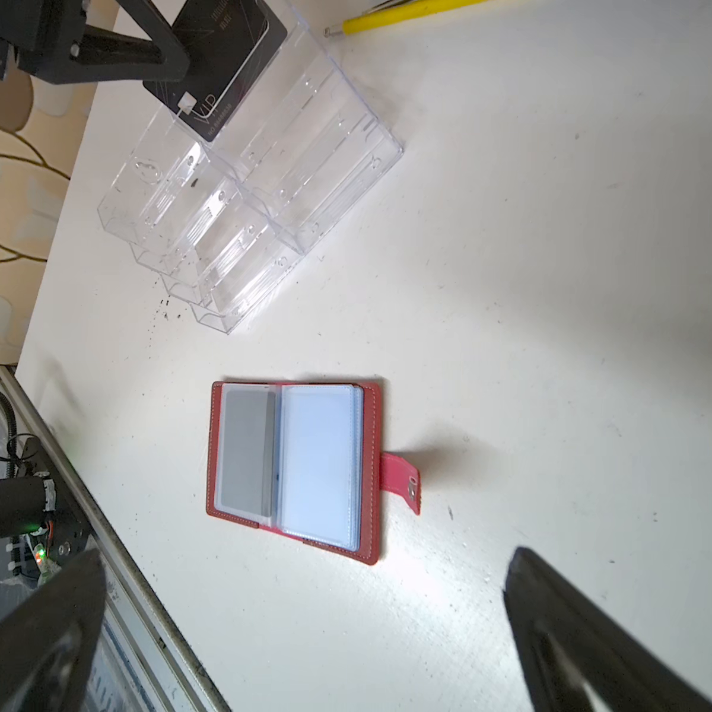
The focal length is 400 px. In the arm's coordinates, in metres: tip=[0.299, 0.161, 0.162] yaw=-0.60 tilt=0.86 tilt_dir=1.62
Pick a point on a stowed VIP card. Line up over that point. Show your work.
Stowed VIP card: pixel (232, 33)
Going straight down, the gripper lands at: (462, 496)
Offset right in the image ≈ -0.091 m
Offset up in the image ≈ 0.250 m
Image right, in the arm's axes = (cos(yaw), sin(yaw)) = (cos(-0.60), sin(-0.60)) = (0.825, -0.565)
Image up, in the arm's axes = (-sin(yaw), cos(yaw)) = (0.565, 0.825)
Move = offset right · image right + offset up · image up = -0.091 · (0.825, -0.565) + 0.250 · (0.565, 0.825) = (0.066, 0.258) m
New position = tip + move = (0.299, 0.161) + (0.066, 0.258) = (0.365, 0.419) m
Length of the move = √(0.066² + 0.258²) = 0.266 m
Lined up already (within 0.02 m)? 0.266 ≥ 0.02, so no
